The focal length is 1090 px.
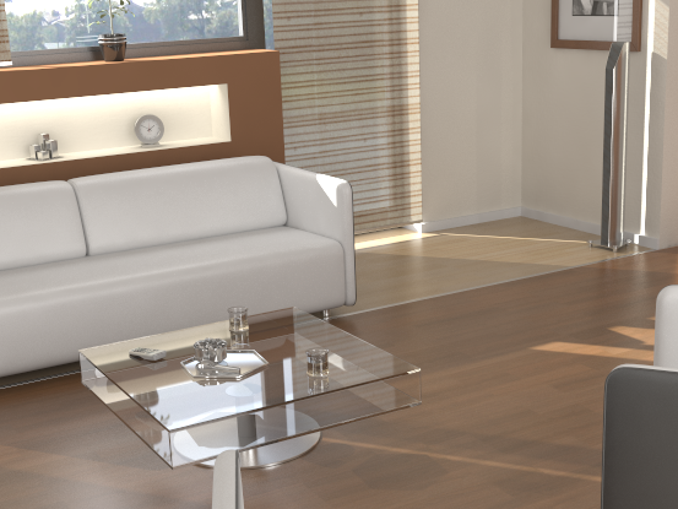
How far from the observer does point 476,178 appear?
278 inches

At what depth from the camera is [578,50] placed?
260 inches

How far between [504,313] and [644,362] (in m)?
0.88

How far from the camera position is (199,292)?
477cm

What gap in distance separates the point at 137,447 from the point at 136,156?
2308 millimetres

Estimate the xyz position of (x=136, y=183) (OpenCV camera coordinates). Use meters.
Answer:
(-0.97, -0.34, 5.22)

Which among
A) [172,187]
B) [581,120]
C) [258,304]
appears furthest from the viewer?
[581,120]

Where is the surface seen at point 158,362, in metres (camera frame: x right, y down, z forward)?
(-0.63, 0.38, 3.79)

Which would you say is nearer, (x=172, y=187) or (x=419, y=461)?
(x=419, y=461)

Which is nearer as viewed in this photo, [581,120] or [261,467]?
[261,467]

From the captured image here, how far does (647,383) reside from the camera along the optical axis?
2.54m

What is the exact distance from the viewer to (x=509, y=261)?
6.12 meters

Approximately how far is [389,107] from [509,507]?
3.71m

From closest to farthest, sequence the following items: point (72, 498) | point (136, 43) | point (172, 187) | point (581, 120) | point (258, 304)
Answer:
1. point (72, 498)
2. point (258, 304)
3. point (172, 187)
4. point (136, 43)
5. point (581, 120)

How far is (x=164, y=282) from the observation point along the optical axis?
4.68 meters

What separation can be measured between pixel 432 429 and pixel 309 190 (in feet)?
5.89

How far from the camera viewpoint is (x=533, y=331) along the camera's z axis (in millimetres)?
4906

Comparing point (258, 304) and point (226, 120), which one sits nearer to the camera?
point (258, 304)

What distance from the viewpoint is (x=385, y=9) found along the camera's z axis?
646 cm

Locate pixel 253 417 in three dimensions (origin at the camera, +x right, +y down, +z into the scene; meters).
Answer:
(-0.27, 0.50, 3.34)

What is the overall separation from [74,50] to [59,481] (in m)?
2.93

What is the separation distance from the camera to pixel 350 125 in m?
6.48

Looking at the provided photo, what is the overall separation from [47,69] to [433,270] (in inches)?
90.3
